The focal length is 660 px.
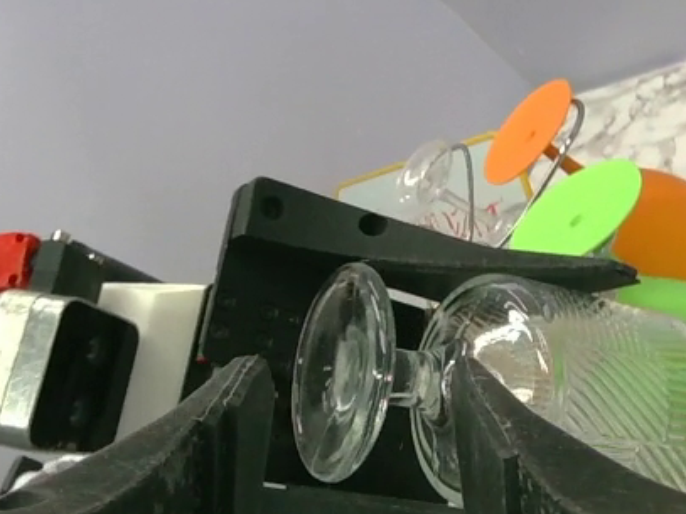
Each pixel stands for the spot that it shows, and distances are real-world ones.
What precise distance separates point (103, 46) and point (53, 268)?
687 millimetres

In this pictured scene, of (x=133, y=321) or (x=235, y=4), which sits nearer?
(x=133, y=321)

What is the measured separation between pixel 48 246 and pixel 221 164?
67.8 centimetres

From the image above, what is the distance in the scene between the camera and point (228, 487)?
0.108 m

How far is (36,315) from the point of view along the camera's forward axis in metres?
0.179

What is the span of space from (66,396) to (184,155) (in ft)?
2.236

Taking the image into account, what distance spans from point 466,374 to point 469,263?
3.06 inches

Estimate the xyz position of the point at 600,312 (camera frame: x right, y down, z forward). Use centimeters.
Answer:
(7.5, 1.6, 18.6)

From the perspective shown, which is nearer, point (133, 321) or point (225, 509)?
point (225, 509)

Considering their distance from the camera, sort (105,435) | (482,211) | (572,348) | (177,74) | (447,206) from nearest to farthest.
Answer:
(572,348) → (105,435) → (447,206) → (482,211) → (177,74)

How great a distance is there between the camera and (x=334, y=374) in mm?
178

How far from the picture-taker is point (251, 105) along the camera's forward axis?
34.31 inches

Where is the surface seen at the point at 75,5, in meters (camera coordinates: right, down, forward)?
(-0.304, -0.285, 0.781)

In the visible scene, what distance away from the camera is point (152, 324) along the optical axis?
21.6cm

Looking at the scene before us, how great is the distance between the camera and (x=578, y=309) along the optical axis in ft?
0.605

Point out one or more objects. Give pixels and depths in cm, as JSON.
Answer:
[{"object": "stem", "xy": [417, 378], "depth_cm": 17.5}]

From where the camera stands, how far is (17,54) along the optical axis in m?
0.755

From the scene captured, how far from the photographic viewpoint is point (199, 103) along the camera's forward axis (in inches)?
33.14
